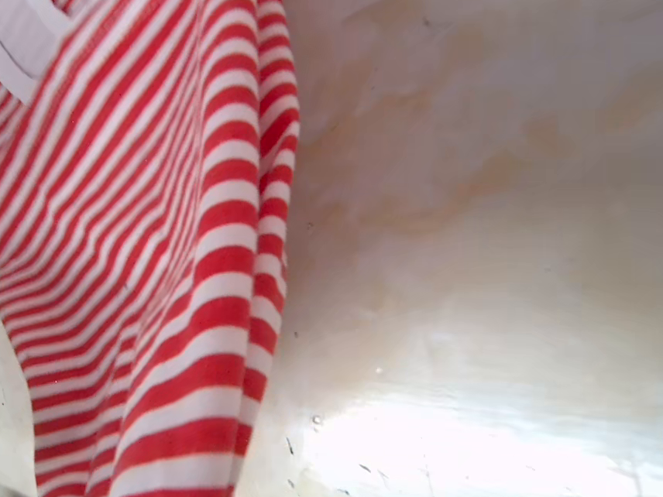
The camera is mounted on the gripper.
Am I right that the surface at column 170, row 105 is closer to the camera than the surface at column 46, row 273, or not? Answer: Yes.
